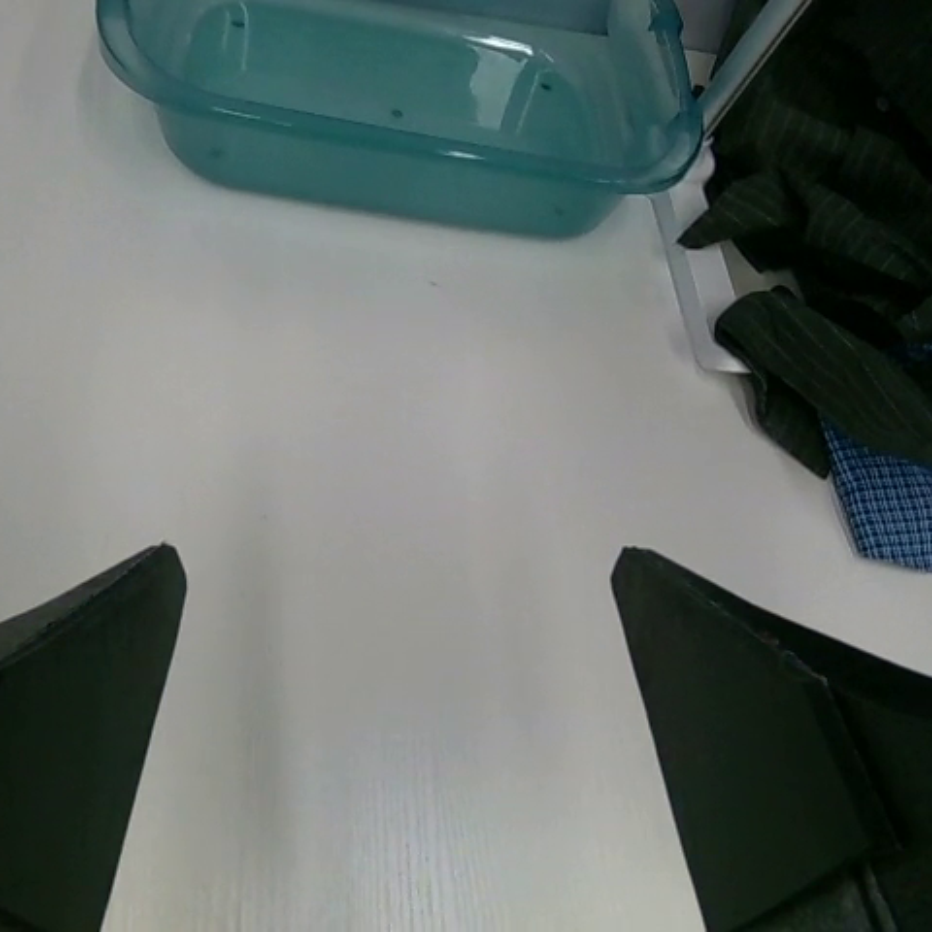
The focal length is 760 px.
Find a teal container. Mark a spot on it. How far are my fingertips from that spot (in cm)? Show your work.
Where the fingertips would meet: at (400, 571), depth: about 14.9 cm
Teal container: at (404, 107), depth: about 54.1 cm
Ahead = object depth - fingertip depth = 54.1 - 14.9 = 39.2 cm
Right of the fingertips: about -0.2 cm
Down from the fingertips: about -28.2 cm
Distance = sqrt(ahead^2 + right^2 + down^2) = sqrt(39.2^2 + (-0.2)^2 + (-28.2)^2) = 48.3 cm
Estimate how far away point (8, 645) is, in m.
0.093
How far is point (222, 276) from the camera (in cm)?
44.8
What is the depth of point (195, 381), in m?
0.415
